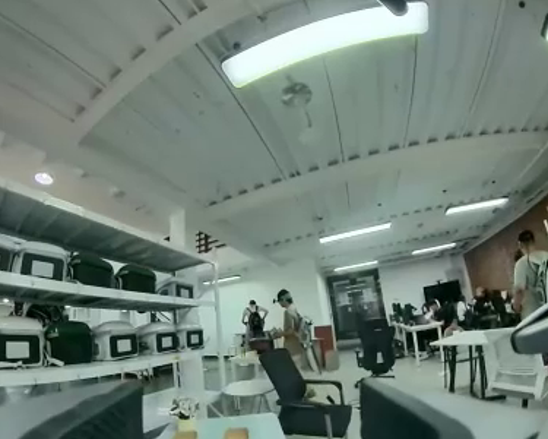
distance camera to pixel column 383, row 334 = 8.6 ft.
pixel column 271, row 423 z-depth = 2.7 ft.
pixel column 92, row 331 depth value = 3.2 ft.
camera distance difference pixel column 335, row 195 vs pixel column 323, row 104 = 4.5 ft.
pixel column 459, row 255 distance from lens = 18.0 ft.
